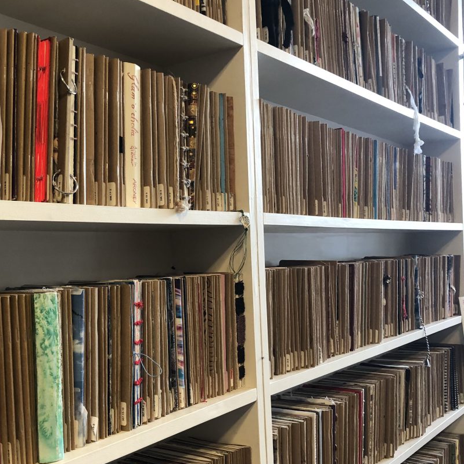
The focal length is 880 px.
Is the distance from the camera to the hanging string tag at (240, 247) greater than the distance to the hanging cord at (423, 326)? Return a boolean. false
Give me the range from the camera to the green marbled book cover. approximately 108 cm
Let me know the depth of the white string tassel. approximately 177 cm
Where along the depth axis is the surface at (201, 120), counting from the camera? approximately 127 cm
What's the z-distance of the surface at (338, 29) from the camera? approximately 157 cm
Let me know the depth of the surface at (103, 439). approximately 115 cm
